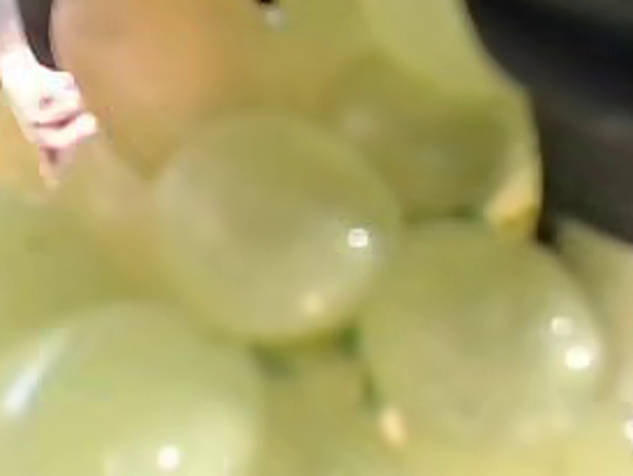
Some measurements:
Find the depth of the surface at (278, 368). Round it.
Estimated at 8 cm.
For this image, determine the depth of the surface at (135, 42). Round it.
Close to 8 cm.
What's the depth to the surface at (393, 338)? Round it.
Depth: 7 cm.
